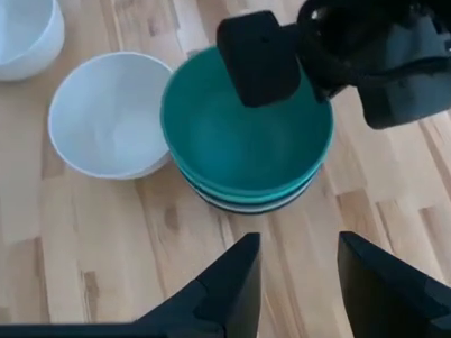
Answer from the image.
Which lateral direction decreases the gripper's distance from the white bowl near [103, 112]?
left

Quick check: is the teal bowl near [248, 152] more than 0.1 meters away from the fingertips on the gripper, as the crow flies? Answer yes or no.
Yes

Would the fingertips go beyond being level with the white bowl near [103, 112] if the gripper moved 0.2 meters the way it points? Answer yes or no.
No

